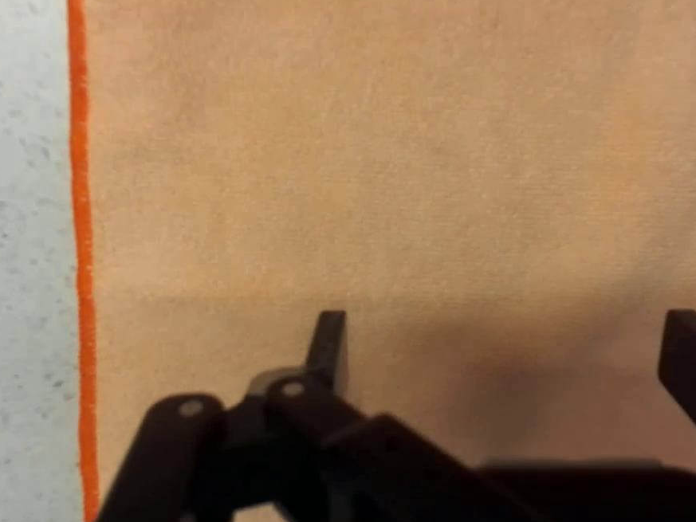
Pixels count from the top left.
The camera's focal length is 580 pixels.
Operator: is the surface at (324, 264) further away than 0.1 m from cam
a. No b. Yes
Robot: b
